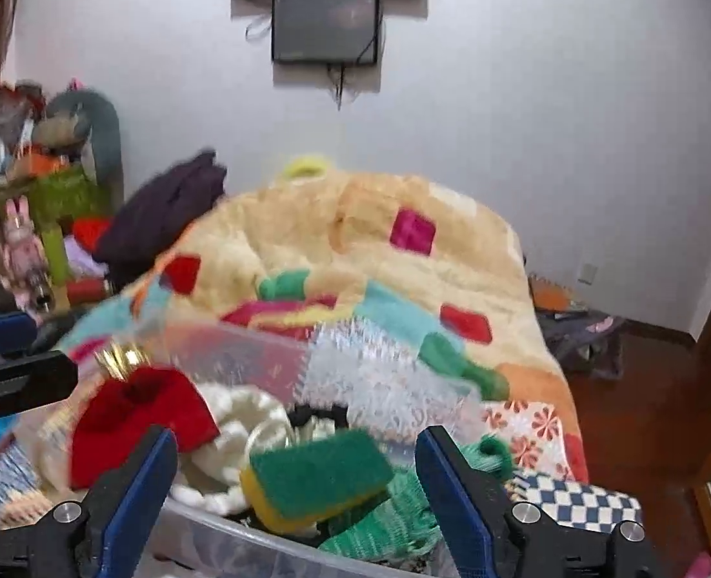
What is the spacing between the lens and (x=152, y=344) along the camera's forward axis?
0.936 ft

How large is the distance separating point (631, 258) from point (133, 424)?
2.018 m

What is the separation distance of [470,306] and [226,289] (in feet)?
1.423

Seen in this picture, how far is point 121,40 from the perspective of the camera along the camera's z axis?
1.335 metres

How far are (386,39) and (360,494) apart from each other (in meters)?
1.563

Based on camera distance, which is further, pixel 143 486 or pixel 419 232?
pixel 419 232

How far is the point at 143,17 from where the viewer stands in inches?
50.61

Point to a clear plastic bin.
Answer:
(305, 563)

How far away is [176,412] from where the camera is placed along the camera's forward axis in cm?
17.0

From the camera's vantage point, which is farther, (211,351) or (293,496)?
(211,351)

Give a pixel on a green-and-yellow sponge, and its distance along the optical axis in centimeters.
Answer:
(315, 476), 15.9 centimeters

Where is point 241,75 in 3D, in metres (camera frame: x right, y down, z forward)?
(-0.425, -0.885, 1.420)

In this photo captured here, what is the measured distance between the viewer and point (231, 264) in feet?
2.372

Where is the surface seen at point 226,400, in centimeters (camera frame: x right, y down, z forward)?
(-6.7, 5.8, 19.5)

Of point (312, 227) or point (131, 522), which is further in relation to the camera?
point (312, 227)

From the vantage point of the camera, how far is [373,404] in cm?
35.4

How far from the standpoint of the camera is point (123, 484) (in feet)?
0.238

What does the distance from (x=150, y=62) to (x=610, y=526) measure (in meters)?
1.990

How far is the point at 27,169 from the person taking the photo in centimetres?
114.0
